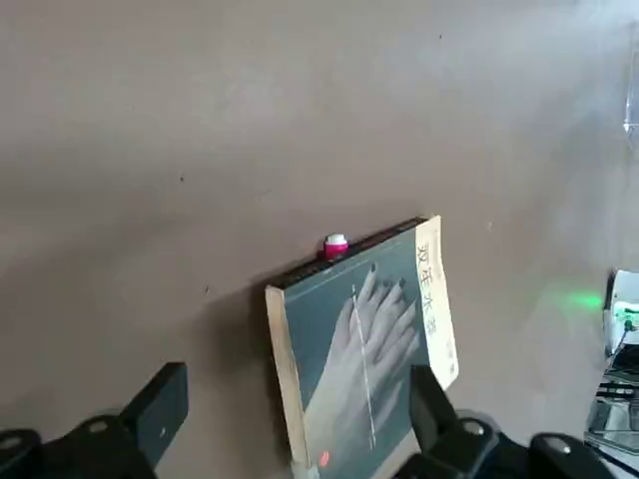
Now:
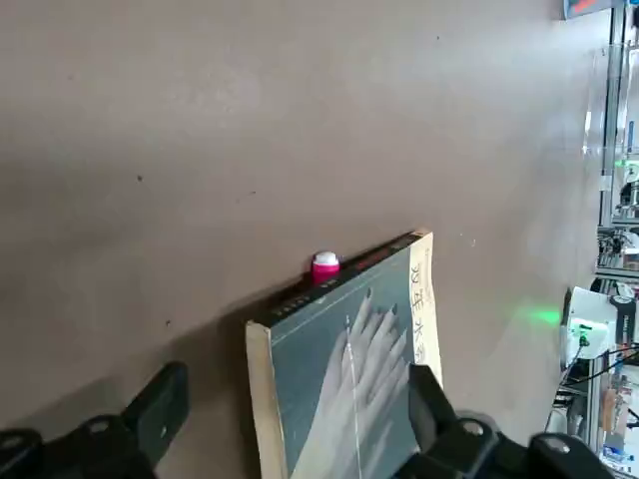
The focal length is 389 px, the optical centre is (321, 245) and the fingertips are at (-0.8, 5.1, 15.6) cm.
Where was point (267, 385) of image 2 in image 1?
[283, 338]
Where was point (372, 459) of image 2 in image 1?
[384, 410]
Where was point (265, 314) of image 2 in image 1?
[279, 280]
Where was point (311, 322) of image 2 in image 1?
[319, 288]
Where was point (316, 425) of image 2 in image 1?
[326, 372]
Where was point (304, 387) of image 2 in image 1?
[315, 341]
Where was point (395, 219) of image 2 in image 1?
[403, 205]
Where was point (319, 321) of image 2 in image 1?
[327, 288]
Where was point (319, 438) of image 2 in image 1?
[330, 383]
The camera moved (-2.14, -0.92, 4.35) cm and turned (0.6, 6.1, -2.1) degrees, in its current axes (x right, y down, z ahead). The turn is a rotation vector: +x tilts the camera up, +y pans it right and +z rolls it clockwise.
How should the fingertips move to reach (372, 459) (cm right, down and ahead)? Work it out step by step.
Match in image 1: (384, 410)
Lens distortion: small
Corrected for the turn = (384, 410) rotated by (-0.6, -6.1, 2.1) degrees = (336, 414)
Disparity in y = 414 − 459 = -45 px
Pixels from centre = 414 − 245 = 169 px
Depth = (focal length × move down − pixels from centre × move ahead) ÷ disparity = (389 × (-0.92) − 169 × 4.35) ÷ (-45) = (-357.88 − 735.15) ÷ (-45) = -1093.03 ÷ (-45) = 24.3 cm
Right of the camera ≈ 3.2 cm
Down from the camera ≈ 13.6 cm
Offset = (right, down, depth) − fingertips = (3.2, 13.6, 24.3) − (-0.8, 5.1, 15.6) = (4.0, 8.5, 8.7) cm
If I closed now, would that point be between the fingertips? no
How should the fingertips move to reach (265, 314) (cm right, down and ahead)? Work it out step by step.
Match in image 1: (279, 280)
Lens distortion: small
Corrected for the turn = (279, 280) rotated by (-0.6, -6.1, 2.1) degrees = (235, 282)
Disparity in y = 282 − 314 = -32 px
Pixels from centre = 282 − 245 = 37 px
Depth = (focal length × move down − pixels from centre × move ahead) ÷ disparity = (389 × (-0.92) − 37 × 4.35) ÷ (-32) = (-357.88 − 160.95) ÷ (-32) = -518.83 ÷ (-32) = 16.2 cm
Right of the camera = (x − centre x) × depth ÷ focal length = (265 − 321) × 16.2 ÷ 389 = -2.3 cm
Down from the camera = (y − centre y) × depth ÷ focal length = (314 − 245) × 16.2 ÷ 389 = 2.9 cm
Offset = (right, down, depth) − fingertips = (-2.3, 2.9, 16.2) − (-0.8, 5.1, 15.6) = (-1.5, -2.2, 0.6) cm
If I closed now, would that point be between the fingertips? no
